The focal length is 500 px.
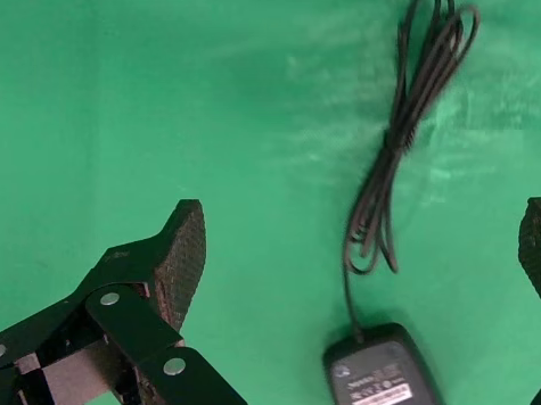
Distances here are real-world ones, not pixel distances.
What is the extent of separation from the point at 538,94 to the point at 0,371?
0.274 m

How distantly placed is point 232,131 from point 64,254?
0.112 metres

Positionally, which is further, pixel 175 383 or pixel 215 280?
pixel 215 280

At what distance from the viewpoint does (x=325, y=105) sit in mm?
264

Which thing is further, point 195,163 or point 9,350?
point 195,163

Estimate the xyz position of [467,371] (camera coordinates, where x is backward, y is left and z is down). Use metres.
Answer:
(-0.294, -0.121, 0.104)

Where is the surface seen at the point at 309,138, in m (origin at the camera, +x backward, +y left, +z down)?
(-0.268, -0.021, -0.035)

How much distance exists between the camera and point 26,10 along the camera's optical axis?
0.257 meters

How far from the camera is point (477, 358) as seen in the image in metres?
0.292

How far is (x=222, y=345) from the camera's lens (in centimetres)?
29.3

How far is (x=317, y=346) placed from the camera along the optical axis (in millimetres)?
292

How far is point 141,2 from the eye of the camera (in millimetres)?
256

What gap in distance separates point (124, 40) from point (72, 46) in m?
0.026

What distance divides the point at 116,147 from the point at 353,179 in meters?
0.126

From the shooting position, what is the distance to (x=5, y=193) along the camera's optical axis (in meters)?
0.276

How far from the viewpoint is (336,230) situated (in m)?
0.278

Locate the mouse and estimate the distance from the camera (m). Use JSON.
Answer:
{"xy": [382, 372], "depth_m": 0.277}
